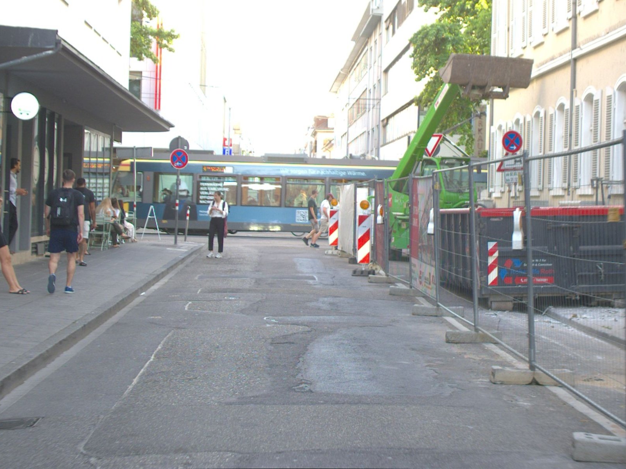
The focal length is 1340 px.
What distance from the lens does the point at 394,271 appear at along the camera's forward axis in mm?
29049

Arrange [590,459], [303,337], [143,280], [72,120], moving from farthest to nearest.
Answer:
[72,120], [143,280], [303,337], [590,459]

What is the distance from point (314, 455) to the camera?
812cm

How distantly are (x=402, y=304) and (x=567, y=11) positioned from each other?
1468 cm

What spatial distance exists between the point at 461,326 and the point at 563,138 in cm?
1649

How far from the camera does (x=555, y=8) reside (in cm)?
3516

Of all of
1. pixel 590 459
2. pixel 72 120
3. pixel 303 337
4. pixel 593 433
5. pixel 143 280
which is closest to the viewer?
pixel 590 459

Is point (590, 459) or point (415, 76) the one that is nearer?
point (590, 459)

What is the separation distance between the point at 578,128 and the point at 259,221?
81.0 ft

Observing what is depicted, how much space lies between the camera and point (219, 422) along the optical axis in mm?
9346

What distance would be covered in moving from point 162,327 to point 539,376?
6043 millimetres

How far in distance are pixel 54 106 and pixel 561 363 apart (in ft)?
55.3

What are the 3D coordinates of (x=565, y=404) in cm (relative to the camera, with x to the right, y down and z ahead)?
(197, 132, 1051)

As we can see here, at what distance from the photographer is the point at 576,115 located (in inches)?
1272

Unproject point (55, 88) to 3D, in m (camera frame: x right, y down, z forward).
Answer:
(-5.32, -2.99, 27.58)

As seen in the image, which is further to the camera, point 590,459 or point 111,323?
point 111,323

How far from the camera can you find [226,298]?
20333 millimetres

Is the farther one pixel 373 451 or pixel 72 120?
pixel 72 120

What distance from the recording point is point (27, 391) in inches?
445

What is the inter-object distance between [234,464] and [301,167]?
46.5 metres

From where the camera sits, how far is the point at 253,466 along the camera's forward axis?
7.83 meters

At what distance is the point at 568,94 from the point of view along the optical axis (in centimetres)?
3253

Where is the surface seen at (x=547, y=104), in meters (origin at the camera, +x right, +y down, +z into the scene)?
(6.14, -3.39, 35.17)
